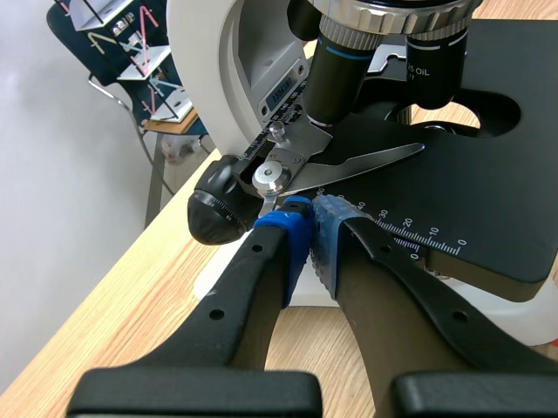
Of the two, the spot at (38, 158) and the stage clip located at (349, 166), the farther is the spot at (38, 158).
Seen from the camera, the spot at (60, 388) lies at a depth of 357 mm.
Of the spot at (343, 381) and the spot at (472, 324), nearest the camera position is the spot at (472, 324).
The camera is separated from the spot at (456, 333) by 63 mm.
